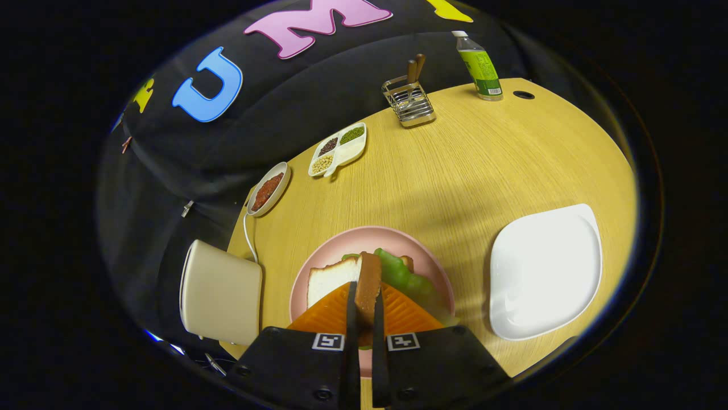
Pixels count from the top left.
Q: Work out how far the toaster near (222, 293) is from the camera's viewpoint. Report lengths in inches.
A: 8.0
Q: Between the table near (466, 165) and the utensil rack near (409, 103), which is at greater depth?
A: utensil rack
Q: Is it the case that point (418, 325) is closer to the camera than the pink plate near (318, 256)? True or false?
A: true
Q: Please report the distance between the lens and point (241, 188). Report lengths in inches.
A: 29.0
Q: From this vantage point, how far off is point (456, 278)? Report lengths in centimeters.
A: 16.6
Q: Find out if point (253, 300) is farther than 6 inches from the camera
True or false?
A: true
